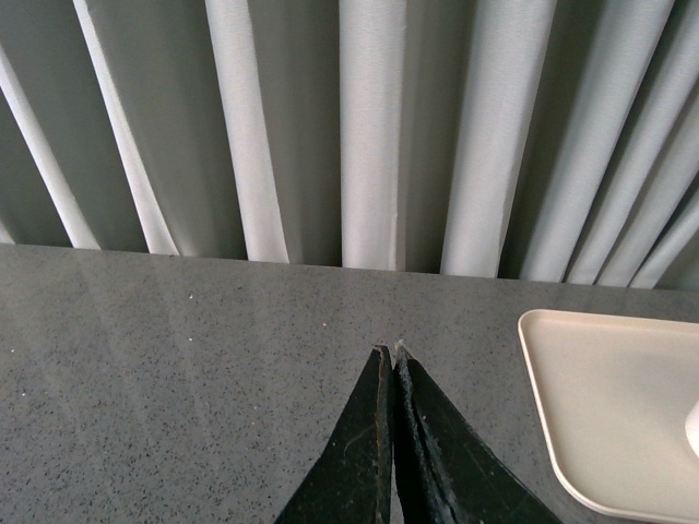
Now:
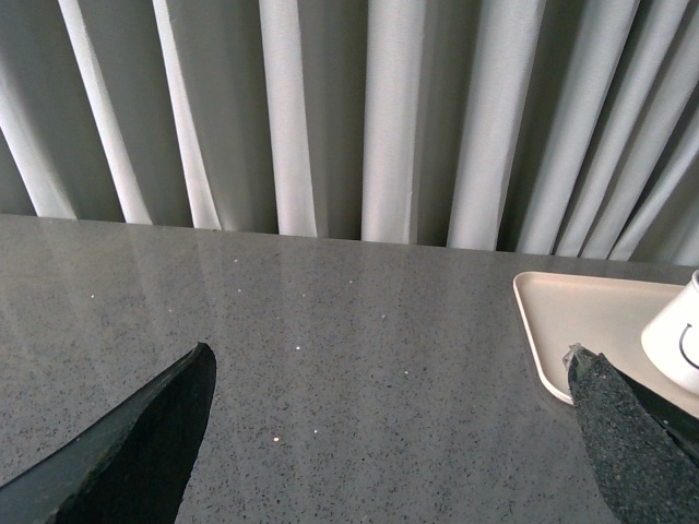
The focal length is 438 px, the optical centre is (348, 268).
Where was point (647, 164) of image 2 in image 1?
[681, 180]
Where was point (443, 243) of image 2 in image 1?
[436, 270]
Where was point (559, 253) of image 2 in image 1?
[572, 281]
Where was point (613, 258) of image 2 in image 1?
[635, 285]
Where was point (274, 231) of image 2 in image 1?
[242, 258]
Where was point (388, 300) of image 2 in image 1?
[367, 351]
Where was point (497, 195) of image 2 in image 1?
[499, 216]
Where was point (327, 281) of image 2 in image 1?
[296, 323]
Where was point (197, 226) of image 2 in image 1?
[152, 251]
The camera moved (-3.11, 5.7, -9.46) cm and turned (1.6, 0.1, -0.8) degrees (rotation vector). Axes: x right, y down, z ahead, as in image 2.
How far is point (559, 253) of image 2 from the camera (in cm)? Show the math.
Match in image 1: (572, 281)
Lens distortion: small
With the camera's turn undone = (572, 281) rotated by (-1.6, -0.1, 0.8) degrees = (571, 296)
Disparity in y = 296 - 253 = 43 px
Pixels from centre = 296 - 268 = 28 px
Depth = (focal length * move down - pixels from centre * move ahead) / disparity = (438 * 5.7 - 28 * (-9.46)) / 43 = (2496.6 - (-264.88)) / 43 = 2761.48 / 43 = 64.2 cm
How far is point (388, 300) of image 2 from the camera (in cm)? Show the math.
Match in image 1: (367, 351)
Lens distortion: small
With the camera's turn undone = (367, 351) rotated by (-1.6, -0.1, 0.8) degrees = (365, 364)
Disparity in y = 364 - 300 = 64 px
Pixels from centre = 364 - 268 = 96 px
Depth = (focal length * move down - pixels from centre * move ahead) / disparity = (438 * 5.7 - 96 * (-9.46)) / 64 = (2496.6 - (-908.16)) / 64 = 3404.76 / 64 = 53.2 cm
